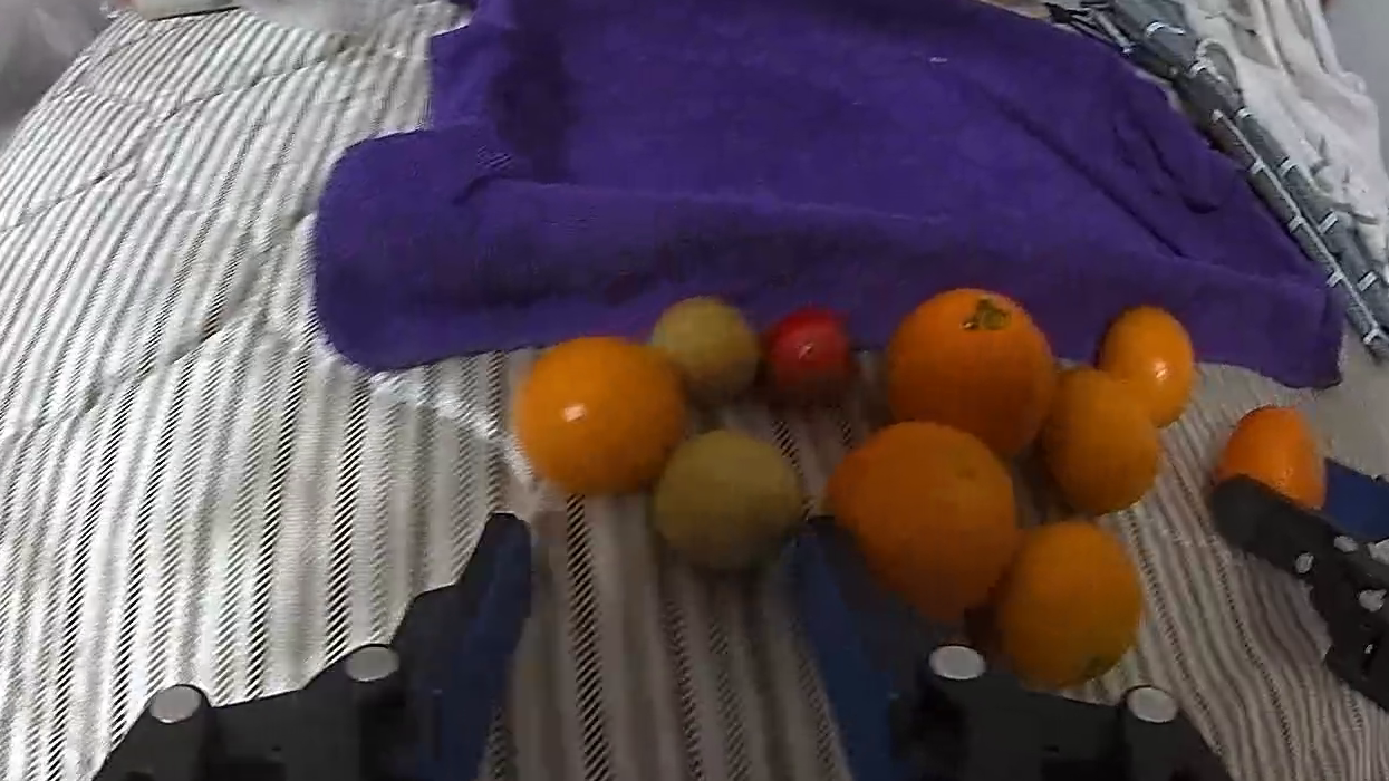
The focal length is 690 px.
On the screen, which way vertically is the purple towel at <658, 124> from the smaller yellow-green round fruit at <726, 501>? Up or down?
Up.

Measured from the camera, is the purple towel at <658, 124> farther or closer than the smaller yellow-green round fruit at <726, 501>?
Farther.

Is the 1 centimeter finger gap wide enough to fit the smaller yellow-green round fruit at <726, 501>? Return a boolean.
False

